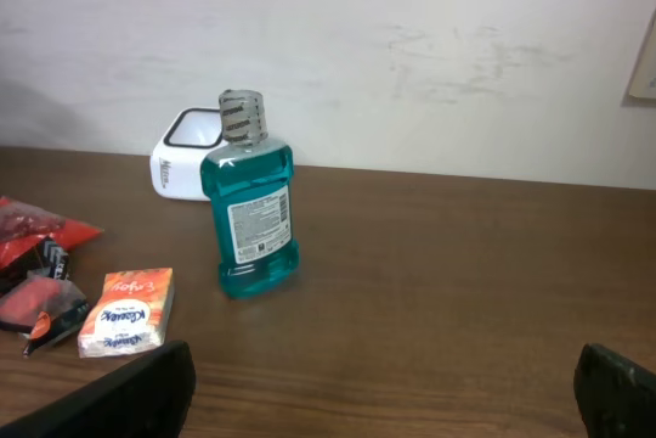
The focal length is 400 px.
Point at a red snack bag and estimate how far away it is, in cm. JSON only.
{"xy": [28, 223], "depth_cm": 37.1}
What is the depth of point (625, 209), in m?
0.57
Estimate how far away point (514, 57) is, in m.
0.56
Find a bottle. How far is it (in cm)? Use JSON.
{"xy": [247, 169], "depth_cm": 30.5}
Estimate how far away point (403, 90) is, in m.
0.58
